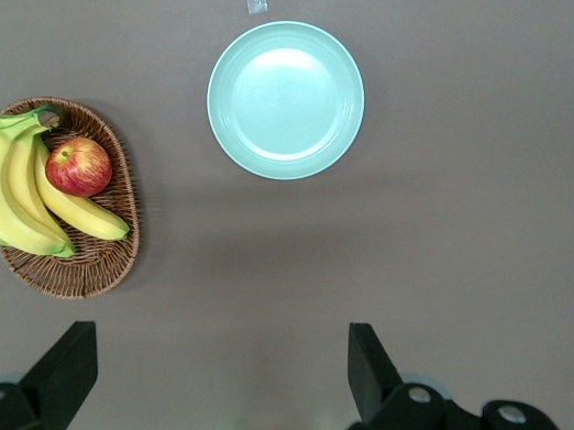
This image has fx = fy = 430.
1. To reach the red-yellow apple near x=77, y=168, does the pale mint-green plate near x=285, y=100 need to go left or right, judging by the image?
left
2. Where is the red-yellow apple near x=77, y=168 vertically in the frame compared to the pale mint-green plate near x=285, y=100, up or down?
down
